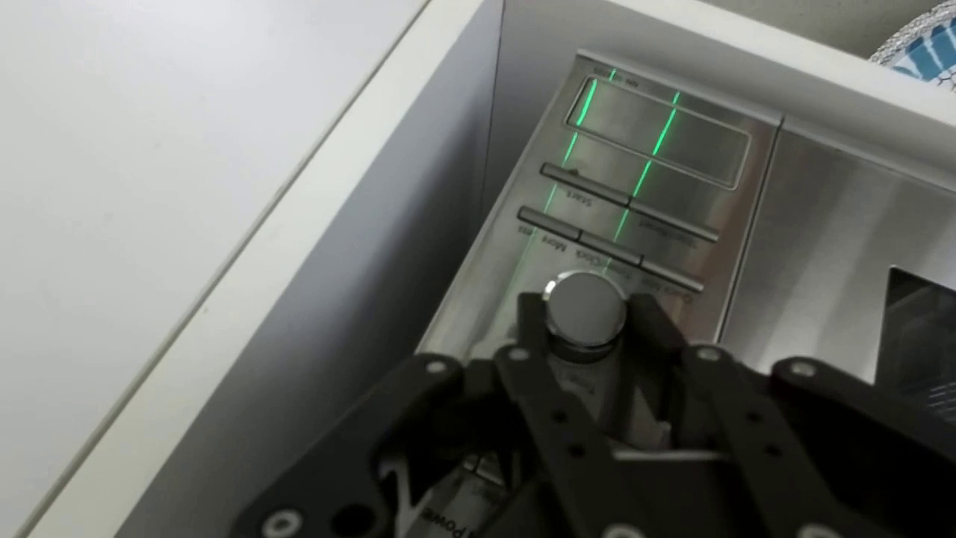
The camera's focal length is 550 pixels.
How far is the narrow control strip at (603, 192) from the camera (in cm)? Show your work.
Actual size: about 7.0 cm
Edge pixels: (541, 167), (718, 238)
Size in the image = sqrt((718 - 541)^2 + (238 - 167)^2) = 191 px
Distance = focal length * actual size / size in the image = 550 * 7.0 / 191 = 20.2 cm
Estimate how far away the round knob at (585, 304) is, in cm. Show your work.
Actual size: about 2.9 cm
Edge pixels: (581, 271), (592, 361)
Size in the image = sqrt((592 - 581)^2 + (361 - 271)^2) = 91 px
Distance = focal length * actual size / size in the image = 550 * 2.9 / 91 = 17.5 cm
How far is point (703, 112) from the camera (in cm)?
22.7
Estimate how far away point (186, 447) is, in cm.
15.3
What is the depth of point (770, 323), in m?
0.188
